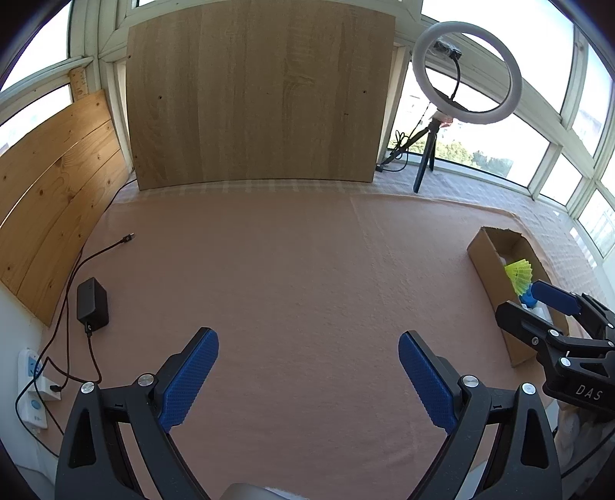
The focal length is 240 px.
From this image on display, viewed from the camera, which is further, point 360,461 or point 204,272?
point 204,272

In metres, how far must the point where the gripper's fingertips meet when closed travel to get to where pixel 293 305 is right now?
0.17

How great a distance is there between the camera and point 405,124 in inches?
20.25

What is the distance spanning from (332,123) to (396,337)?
1.324 feet

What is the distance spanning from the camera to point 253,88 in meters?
0.35

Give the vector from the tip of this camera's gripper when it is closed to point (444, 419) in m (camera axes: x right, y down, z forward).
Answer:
(0.046, 0.019, -0.071)

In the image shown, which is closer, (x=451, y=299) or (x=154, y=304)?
(x=154, y=304)

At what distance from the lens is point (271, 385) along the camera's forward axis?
232mm

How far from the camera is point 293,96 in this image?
371 mm

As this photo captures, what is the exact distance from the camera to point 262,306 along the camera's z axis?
0.963 ft

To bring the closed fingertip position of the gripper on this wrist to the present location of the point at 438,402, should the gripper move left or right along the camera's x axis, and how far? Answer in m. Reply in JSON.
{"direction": "right", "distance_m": 0.046}

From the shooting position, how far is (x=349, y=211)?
433mm

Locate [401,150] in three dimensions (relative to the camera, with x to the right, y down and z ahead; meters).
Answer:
(0.237, -0.291, 0.534)

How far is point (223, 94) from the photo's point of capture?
1.130 ft

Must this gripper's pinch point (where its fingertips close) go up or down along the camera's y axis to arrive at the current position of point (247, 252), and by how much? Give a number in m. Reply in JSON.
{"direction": "up", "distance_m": 0.050}

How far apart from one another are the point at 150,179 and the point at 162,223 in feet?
0.50

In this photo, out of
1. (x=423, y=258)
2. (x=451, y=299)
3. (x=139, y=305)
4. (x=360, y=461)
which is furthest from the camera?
(x=423, y=258)

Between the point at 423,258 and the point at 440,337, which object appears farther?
the point at 423,258

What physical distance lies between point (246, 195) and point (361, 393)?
1.283 feet

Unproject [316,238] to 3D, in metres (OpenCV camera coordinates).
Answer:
(0.011, -0.040, 0.379)

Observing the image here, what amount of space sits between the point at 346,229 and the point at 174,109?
416 mm

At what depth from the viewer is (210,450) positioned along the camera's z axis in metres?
0.17

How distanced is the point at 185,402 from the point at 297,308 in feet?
0.75

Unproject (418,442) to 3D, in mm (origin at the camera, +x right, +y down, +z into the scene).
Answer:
(124, 204, 194)

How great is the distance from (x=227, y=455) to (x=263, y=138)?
0.51 m

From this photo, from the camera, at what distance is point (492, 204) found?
0.57 m

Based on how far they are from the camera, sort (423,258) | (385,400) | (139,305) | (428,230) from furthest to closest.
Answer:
(428,230), (423,258), (139,305), (385,400)
